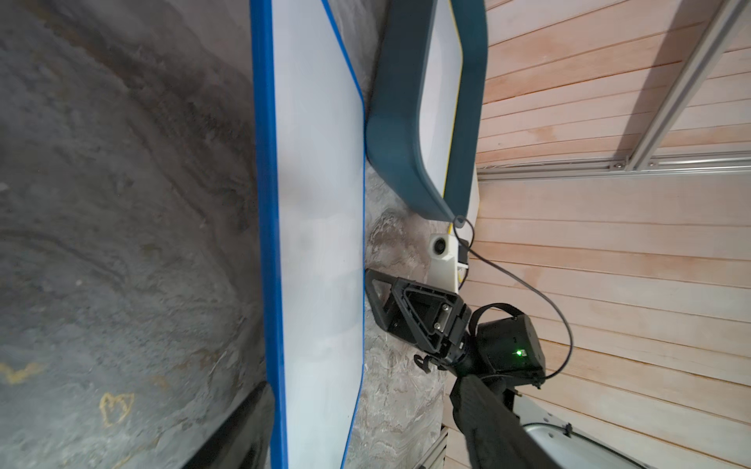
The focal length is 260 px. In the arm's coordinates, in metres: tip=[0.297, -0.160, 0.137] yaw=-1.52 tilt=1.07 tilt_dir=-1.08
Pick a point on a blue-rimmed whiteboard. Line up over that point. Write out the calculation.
Blue-rimmed whiteboard: at (309, 416)
Spot straight below the gripper: (286, 357)
Error right in the image: about 0.025 m
Error up in the image: about -0.046 m
Image right, in the arm's axes = (cos(yaw), sin(yaw)) = (cos(-1.52), sin(-1.52)) = (0.051, -0.999)
Image up, in the arm's axes = (-sin(yaw), cos(yaw)) = (0.999, 0.051)
Move = error right * image right + error up * image up = 0.025 * (0.051, -0.999) + (-0.046) * (0.999, 0.051) = (-0.045, -0.027) m
Goal = tip + move = (0.297, -0.160) + (-0.045, -0.027) = (0.252, -0.187) m
Distance to move = sqrt((-0.045)^2 + (-0.027)^2) = 0.052 m
Lined up before the move (within 0.02 m)? 0.052 >= 0.02, so no
